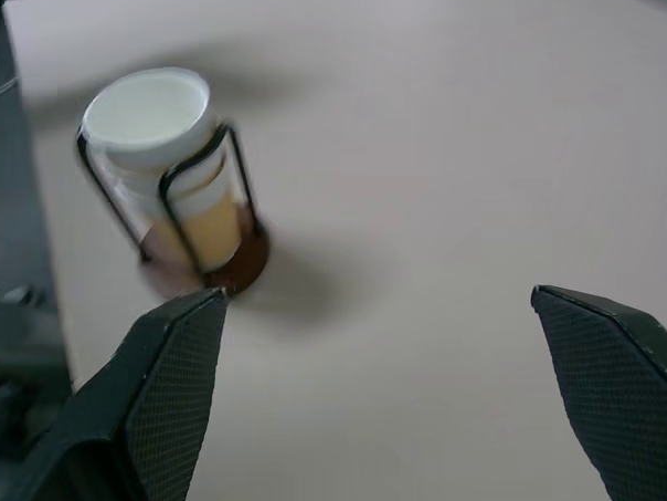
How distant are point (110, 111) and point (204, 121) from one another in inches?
1.95

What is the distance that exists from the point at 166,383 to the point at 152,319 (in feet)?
0.044

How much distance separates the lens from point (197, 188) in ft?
0.812

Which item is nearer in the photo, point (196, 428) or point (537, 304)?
point (196, 428)

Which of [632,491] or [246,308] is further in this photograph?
[246,308]

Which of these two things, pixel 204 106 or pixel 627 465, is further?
pixel 204 106

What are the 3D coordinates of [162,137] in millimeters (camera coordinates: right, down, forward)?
(-87, -57, 222)

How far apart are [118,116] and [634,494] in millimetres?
252

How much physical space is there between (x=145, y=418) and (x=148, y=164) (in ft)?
0.627

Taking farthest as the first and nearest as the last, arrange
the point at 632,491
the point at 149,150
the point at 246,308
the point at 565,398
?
the point at 246,308 → the point at 149,150 → the point at 565,398 → the point at 632,491

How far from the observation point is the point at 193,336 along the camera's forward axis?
79mm

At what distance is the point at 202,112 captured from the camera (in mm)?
230

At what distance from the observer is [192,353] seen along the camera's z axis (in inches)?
3.08

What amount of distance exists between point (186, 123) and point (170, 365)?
186 mm

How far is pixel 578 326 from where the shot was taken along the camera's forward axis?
84 millimetres

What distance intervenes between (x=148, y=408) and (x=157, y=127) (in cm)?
19.6

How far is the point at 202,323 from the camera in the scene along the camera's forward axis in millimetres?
84

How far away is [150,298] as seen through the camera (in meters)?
0.324

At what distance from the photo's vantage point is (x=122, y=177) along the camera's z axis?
0.768 feet

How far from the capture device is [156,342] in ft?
0.226

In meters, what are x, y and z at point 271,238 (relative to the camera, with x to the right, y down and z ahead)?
(-0.050, -0.010, 0.348)

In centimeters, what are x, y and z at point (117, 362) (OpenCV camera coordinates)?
(-3.3, 1.7, 6.6)

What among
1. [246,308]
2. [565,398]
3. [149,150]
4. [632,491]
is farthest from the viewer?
[246,308]
